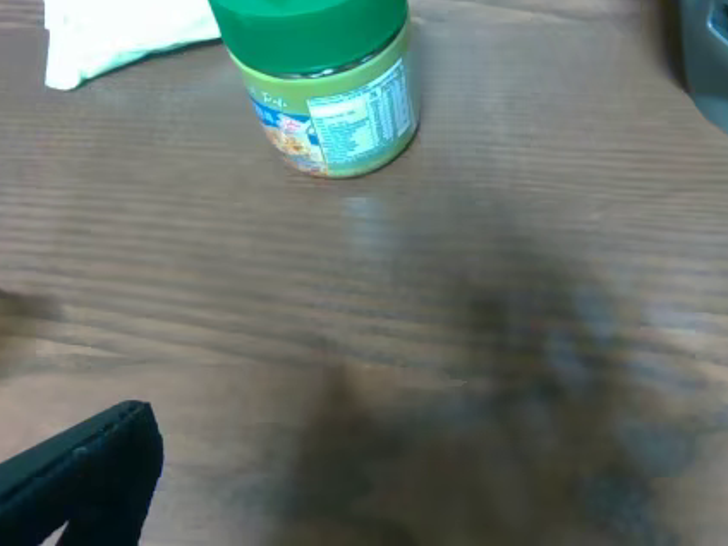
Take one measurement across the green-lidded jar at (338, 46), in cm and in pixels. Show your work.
Physical span ≈ 6.2 cm
Opposite edges: (232, 57), (410, 40)
Span in pixels = √((410 - 232)² + (57 - 40)²) = 179 px
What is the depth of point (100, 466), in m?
0.078
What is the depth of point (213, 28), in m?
0.278
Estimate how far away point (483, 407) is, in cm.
18.4
